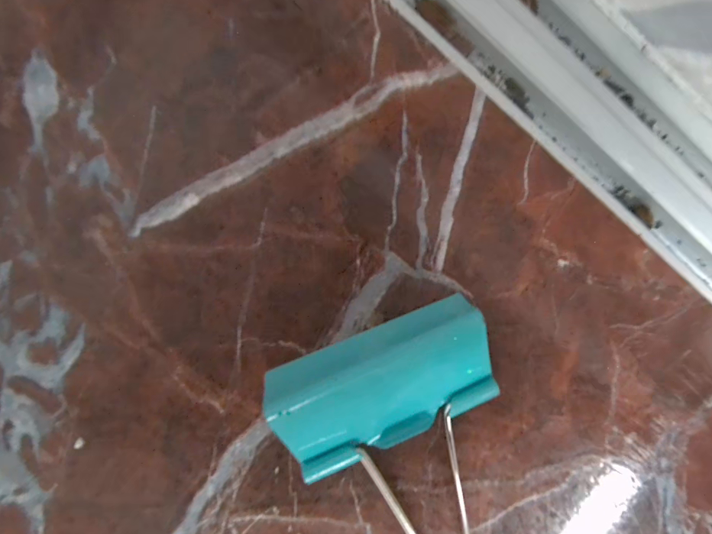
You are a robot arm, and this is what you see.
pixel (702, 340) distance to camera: 13.1 cm
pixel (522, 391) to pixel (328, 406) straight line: 5.3 cm
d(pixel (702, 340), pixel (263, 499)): 12.6 cm
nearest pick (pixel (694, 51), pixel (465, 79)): pixel (465, 79)
